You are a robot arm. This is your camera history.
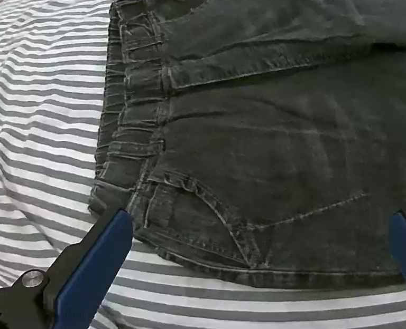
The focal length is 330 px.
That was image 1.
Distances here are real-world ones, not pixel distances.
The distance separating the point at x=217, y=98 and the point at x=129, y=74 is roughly 11.4 cm.
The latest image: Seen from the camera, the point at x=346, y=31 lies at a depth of 30.0 cm.
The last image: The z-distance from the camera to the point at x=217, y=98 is 31.1 cm.
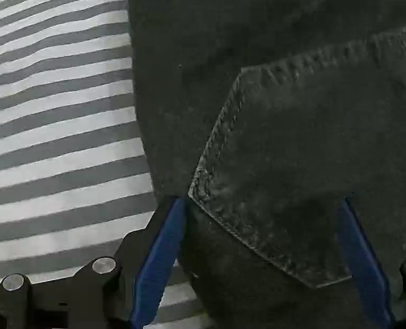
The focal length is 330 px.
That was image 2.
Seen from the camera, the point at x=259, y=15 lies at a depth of 15.8 cm.
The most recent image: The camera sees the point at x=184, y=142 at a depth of 14.0 cm.
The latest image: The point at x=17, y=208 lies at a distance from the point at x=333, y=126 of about 15.4 cm.
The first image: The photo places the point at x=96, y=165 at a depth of 31.3 cm.
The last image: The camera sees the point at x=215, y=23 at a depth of 15.6 cm.
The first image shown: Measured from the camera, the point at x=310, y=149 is 26.4 cm away.
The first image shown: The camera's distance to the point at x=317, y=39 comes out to 30.2 cm.
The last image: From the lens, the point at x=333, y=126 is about 14.4 cm away.
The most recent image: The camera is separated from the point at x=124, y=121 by 15.2 cm.
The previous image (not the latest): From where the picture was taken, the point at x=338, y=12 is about 33.0 cm away.
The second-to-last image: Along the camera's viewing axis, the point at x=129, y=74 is 35.5 cm out.
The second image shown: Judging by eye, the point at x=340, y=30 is 15.9 cm from the camera.
